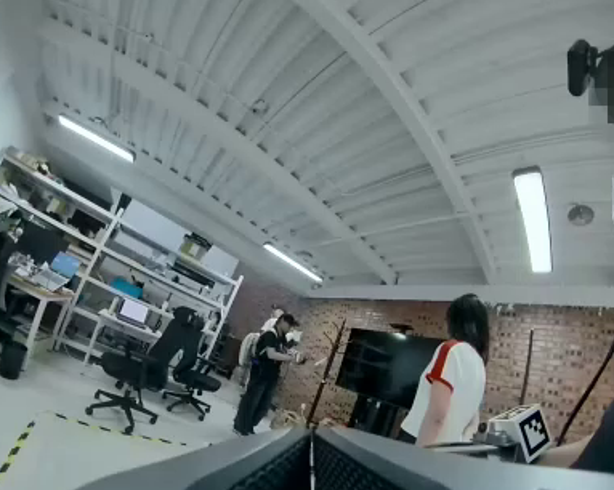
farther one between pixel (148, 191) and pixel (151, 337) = Pixel (148, 191)
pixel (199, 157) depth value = 2.97 m
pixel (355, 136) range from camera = 2.03 m
